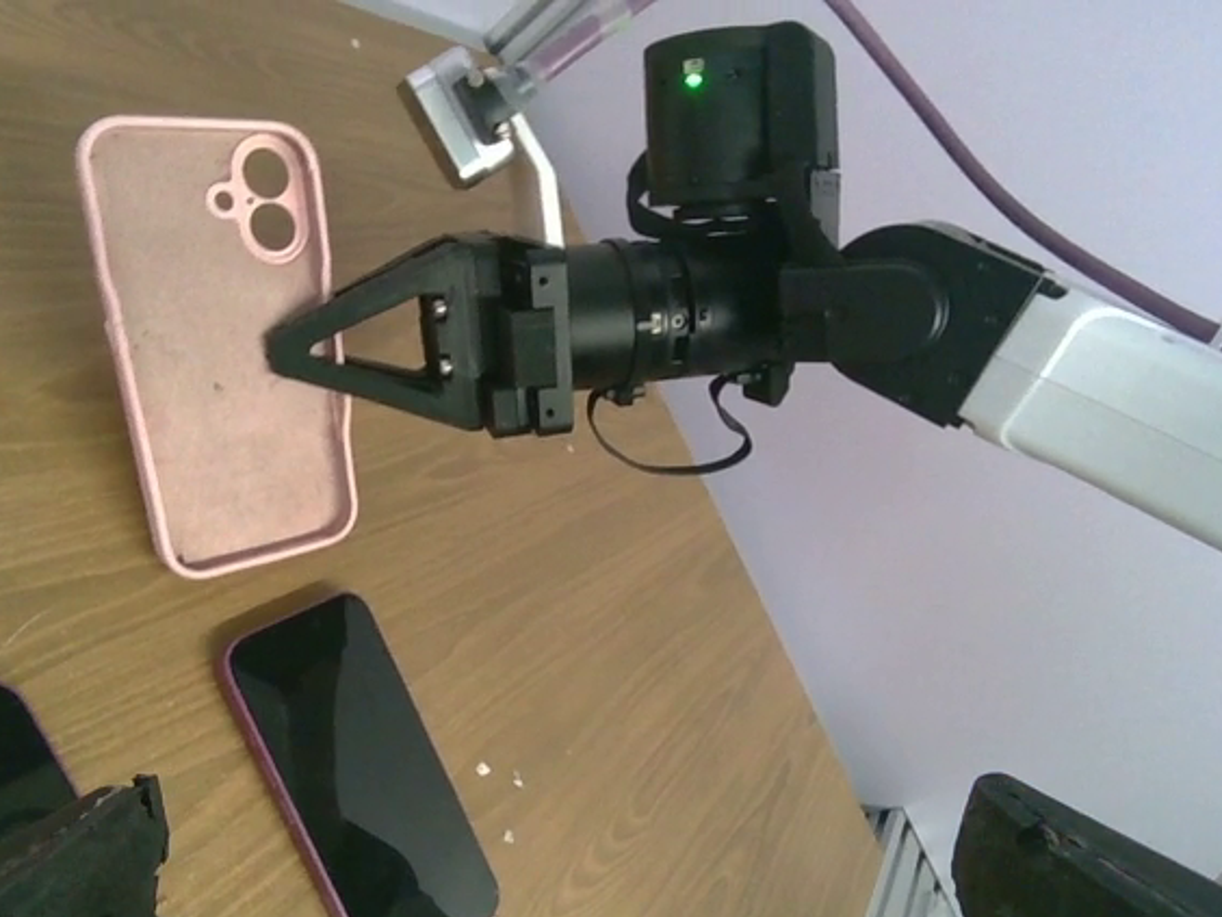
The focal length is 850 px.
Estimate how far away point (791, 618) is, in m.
0.72
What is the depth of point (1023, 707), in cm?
65.0
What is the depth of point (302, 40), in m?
0.47
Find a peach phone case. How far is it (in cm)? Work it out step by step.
Position in the image: (241, 449)
Opposite edges: (190, 120), (263, 562)
Apparent size = √((263 − 190)² + (562 − 120)²) = 448 px
True size ≈ 15.0 cm
Depth = focal length × true size ÷ apparent size = 850 × 15.0 ÷ 448 = 28.5 cm
